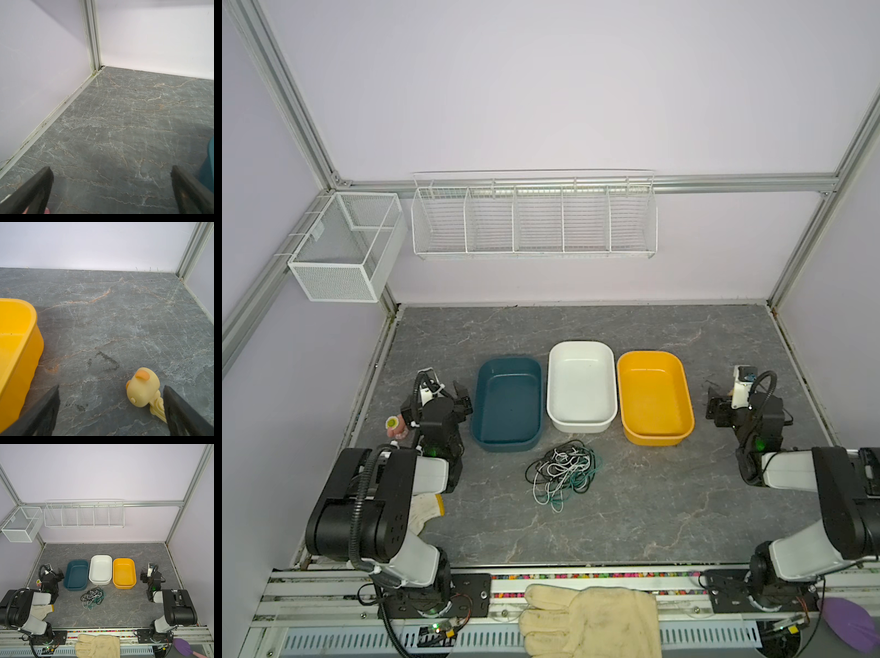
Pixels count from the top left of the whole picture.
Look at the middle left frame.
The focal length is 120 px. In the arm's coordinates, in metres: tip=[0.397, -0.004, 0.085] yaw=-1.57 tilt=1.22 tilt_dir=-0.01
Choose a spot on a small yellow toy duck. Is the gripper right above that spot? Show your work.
Small yellow toy duck: at (142, 392)
Going straight down, the gripper lands at: (108, 412)
Error right in the image ≈ 0.038 m
Error up in the image ≈ 0.012 m
Image right, in the arm's axes = (cos(yaw), sin(yaw)) = (cos(-1.57), sin(-1.57)) = (0.001, -1.000)
Image up, in the arm's axes = (-sin(yaw), cos(yaw)) = (1.000, 0.001)
Move = error right · image right + error up · image up = 0.038 · (0.001, -1.000) + 0.012 · (1.000, 0.001) = (0.012, -0.038) m
New position = tip + move = (0.397, -0.004) + (0.012, -0.038) = (0.409, -0.042) m
Distance to move = √(0.012² + (-0.038)²) = 0.040 m
Lined up (within 0.02 m)? 0.040 ≥ 0.02, so no
